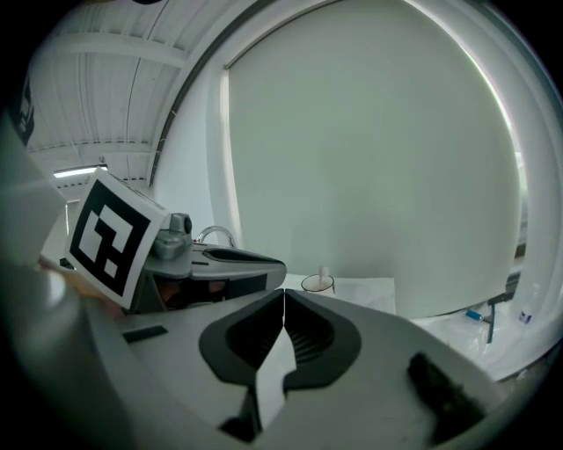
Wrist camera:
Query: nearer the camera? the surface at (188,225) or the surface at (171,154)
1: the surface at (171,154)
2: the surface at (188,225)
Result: 2: the surface at (188,225)
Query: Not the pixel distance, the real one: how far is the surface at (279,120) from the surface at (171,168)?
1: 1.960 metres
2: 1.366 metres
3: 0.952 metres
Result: 2: 1.366 metres
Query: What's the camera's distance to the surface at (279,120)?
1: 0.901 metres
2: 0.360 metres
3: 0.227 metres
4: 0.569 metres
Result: 4: 0.569 metres
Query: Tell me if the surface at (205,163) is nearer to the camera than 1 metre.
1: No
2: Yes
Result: 2: Yes
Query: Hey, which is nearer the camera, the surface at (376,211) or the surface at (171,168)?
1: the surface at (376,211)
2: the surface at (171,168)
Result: 1: the surface at (376,211)
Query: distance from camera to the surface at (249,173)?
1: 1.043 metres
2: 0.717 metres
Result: 2: 0.717 metres
